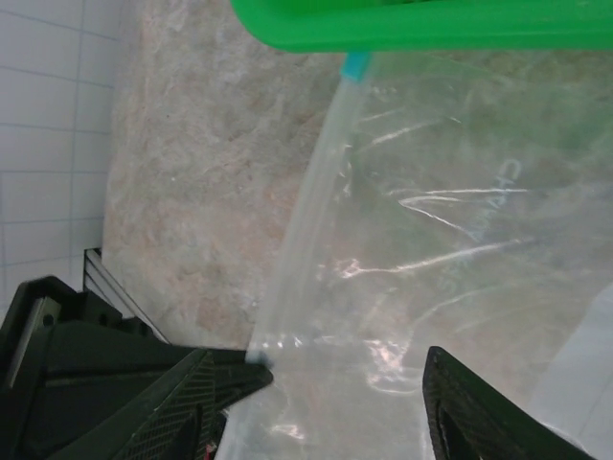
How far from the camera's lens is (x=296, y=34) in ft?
0.55

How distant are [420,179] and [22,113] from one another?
53.6cm

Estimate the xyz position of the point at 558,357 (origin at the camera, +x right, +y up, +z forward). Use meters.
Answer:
(0.132, -0.068, 0.197)

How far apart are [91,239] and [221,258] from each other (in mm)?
377

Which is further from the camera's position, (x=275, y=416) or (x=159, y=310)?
(x=159, y=310)

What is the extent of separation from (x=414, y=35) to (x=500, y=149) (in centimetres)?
10.2

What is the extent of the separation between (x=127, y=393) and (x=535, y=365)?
20.4cm

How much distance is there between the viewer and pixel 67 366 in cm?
13.3

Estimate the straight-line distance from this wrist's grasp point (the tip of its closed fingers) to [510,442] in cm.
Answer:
4.9

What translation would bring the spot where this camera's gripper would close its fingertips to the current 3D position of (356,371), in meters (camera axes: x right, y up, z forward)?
(0.034, -0.073, 0.192)

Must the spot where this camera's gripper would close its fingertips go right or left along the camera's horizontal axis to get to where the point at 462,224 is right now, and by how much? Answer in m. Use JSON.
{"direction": "right", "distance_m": 0.089}

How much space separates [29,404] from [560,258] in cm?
23.9

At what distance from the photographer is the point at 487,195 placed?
0.21 meters

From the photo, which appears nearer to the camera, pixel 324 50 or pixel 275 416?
pixel 324 50

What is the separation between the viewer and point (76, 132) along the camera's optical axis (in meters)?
0.55

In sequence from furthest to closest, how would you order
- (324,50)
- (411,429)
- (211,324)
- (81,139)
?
(81,139) → (211,324) → (411,429) → (324,50)

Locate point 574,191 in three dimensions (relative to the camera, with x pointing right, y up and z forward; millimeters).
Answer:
(132, 20, 186)

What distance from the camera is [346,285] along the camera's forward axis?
28.4 centimetres

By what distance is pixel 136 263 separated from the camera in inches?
20.34

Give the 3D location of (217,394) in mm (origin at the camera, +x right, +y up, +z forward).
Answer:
(-35, -63, 143)

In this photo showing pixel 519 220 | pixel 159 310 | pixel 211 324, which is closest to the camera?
pixel 519 220

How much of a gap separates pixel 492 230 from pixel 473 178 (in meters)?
0.03

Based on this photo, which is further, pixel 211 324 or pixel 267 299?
pixel 211 324

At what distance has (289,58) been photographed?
299 mm

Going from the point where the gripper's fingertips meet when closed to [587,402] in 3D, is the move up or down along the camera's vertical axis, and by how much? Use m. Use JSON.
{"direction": "down", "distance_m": 0.054}

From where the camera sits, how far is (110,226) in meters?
0.56

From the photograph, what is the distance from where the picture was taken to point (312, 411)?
321 mm
